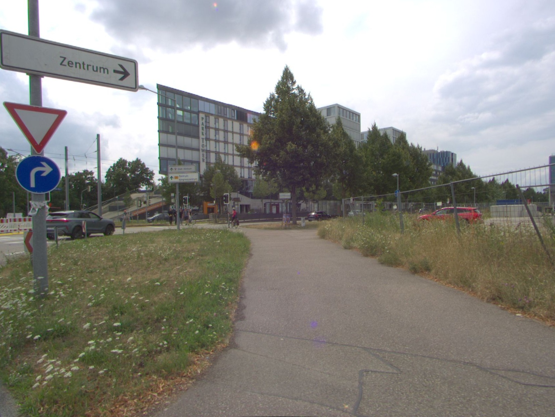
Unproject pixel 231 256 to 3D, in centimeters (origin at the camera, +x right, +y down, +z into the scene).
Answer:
(-137, 137, 1013)

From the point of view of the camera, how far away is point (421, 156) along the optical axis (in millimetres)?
53838

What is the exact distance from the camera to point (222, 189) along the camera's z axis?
5648 centimetres

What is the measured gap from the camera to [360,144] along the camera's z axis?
1974 inches

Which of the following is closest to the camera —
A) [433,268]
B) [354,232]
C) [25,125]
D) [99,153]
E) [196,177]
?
[25,125]

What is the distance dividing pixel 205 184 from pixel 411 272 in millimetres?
65940

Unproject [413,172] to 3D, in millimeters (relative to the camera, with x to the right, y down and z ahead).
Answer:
(21174, -5358, 52854)

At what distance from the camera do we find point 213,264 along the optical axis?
804cm

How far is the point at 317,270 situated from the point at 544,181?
4.63 m

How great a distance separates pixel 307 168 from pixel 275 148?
3292 millimetres

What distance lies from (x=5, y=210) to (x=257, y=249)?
84.5 meters

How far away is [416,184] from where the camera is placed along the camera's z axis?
171ft

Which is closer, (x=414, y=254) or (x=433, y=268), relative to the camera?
(x=433, y=268)

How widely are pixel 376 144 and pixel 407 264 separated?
42646mm

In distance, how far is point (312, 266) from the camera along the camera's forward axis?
349 inches

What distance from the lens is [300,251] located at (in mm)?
12097

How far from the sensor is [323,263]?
920cm

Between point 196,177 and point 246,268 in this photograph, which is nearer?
point 246,268

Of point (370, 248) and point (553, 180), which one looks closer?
point (553, 180)

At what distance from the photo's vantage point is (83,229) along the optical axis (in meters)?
19.5

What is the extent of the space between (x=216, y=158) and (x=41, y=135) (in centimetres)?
6909

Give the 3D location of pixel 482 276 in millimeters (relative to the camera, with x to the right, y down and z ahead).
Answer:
(3286, 1047, 5422)

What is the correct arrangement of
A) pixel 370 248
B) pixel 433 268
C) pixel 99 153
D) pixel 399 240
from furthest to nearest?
pixel 99 153 > pixel 370 248 > pixel 399 240 > pixel 433 268
